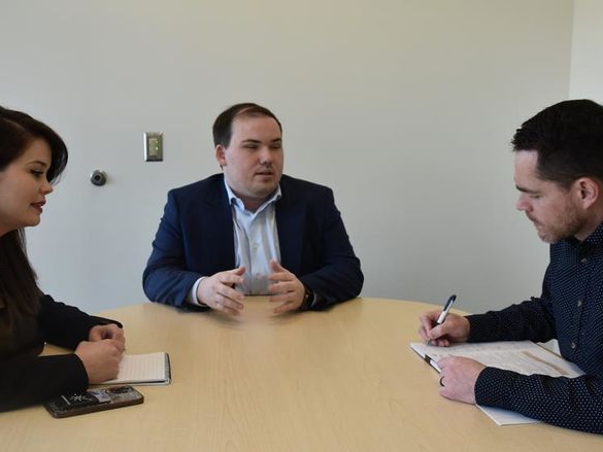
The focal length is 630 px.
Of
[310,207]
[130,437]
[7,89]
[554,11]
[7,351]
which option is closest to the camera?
[130,437]

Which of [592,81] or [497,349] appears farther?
[592,81]

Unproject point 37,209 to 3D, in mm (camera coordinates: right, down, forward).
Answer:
(-661, -41, 1569)

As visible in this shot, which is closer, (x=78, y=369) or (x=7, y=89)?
(x=78, y=369)

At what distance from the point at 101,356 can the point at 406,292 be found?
2230 mm

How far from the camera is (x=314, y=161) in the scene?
3162 millimetres

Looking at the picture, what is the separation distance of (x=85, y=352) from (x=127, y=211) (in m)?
1.73

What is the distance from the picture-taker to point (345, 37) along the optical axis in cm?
313

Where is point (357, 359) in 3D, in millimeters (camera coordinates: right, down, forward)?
(137, 331, 1564)

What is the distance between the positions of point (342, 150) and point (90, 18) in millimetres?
1348

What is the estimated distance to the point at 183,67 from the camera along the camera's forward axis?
9.82 feet

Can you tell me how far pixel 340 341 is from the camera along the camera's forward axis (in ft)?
5.64

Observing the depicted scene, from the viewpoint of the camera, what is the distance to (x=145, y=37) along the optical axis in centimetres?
294

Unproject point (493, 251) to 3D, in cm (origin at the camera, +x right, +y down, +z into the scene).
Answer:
(104, 14, 346)

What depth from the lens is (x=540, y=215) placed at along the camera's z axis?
1403mm

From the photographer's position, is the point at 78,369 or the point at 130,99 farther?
the point at 130,99

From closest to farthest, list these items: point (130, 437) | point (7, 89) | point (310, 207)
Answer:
point (130, 437)
point (310, 207)
point (7, 89)

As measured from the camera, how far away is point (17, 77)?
2.86m

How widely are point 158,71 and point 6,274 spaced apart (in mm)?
1610

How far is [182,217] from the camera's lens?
7.51 ft

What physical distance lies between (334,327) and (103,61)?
71.5 inches

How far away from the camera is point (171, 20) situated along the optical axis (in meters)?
2.96

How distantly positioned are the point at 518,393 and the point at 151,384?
77 centimetres
